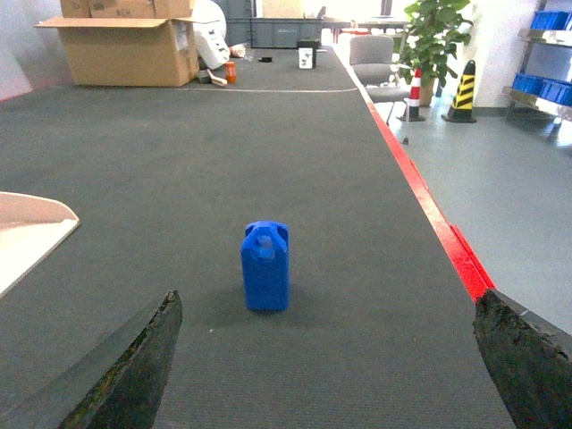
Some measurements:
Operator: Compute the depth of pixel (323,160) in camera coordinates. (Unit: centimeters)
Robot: ~79.2cm
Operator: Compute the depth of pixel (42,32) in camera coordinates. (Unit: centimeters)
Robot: ~146.1cm
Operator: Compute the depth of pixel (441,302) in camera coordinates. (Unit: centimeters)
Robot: ~39.8cm
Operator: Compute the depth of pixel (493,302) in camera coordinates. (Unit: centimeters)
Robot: ~9.6cm
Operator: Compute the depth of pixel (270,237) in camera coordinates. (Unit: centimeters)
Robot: ~35.1cm
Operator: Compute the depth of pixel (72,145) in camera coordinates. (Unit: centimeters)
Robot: ~85.9cm
